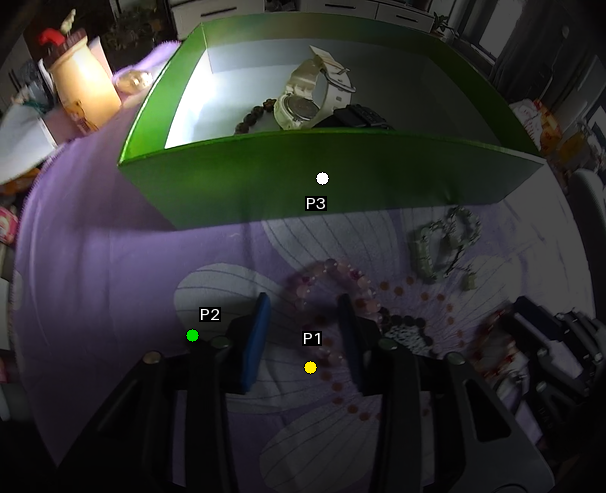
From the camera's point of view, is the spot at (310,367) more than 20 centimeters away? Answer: No.
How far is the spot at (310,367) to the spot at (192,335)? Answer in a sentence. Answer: Taking depth into account, the spot at (310,367) and the spot at (192,335) are 7.2 centimeters apart.
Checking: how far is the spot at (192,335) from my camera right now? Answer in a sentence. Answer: In this image, the depth of the spot at (192,335) is roughly 11.9 centimeters.
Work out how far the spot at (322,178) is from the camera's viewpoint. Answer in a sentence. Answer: Along the camera's viewing axis, the spot at (322,178) is 11.1 centimeters out.
